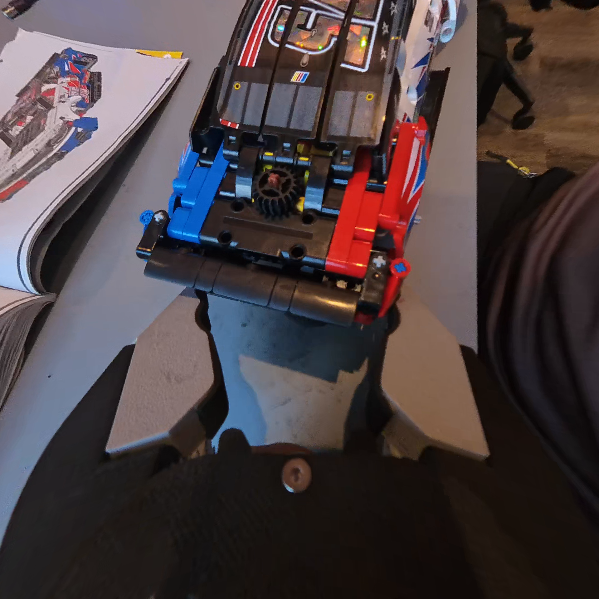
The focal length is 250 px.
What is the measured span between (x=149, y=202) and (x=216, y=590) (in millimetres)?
231

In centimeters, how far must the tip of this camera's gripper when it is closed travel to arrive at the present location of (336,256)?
5.8

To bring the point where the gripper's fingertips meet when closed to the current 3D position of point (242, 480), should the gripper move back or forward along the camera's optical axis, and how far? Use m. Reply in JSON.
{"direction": "back", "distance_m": 0.103}

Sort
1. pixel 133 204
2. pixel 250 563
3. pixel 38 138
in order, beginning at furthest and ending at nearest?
1. pixel 38 138
2. pixel 133 204
3. pixel 250 563

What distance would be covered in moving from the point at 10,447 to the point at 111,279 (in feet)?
0.385

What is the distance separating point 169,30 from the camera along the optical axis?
0.863 feet

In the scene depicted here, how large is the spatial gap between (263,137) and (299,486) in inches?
4.70

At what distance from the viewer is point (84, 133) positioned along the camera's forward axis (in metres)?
0.219

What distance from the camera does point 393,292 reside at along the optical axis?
0.100 metres

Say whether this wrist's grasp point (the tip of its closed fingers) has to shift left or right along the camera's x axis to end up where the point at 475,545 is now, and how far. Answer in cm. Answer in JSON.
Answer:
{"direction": "right", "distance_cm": 2.9}

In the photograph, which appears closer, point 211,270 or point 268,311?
point 211,270

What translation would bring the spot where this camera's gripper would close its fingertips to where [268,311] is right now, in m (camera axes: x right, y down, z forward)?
(-0.021, 0.023, 0.017)

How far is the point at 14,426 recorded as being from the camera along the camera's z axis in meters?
0.158

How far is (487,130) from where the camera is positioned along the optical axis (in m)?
1.015

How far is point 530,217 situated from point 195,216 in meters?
0.288

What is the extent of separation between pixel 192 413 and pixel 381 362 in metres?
0.056

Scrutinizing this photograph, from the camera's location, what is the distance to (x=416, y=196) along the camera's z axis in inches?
4.36

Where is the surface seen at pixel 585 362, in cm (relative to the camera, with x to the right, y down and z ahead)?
(17.8, 4.0, 15.7)

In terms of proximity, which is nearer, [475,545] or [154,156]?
[475,545]

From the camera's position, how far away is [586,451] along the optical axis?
0.162 m

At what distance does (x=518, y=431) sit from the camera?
0.061 meters

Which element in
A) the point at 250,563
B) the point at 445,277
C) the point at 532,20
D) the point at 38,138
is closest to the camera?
the point at 250,563

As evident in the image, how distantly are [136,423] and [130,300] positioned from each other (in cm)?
14.3

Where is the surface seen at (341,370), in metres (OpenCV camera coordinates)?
(0.026, 0.044, 0.155)

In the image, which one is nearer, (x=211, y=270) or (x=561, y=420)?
(x=211, y=270)

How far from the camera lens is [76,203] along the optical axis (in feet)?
0.604

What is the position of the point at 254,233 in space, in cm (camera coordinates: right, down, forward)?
(-1.9, -2.7, 10.3)
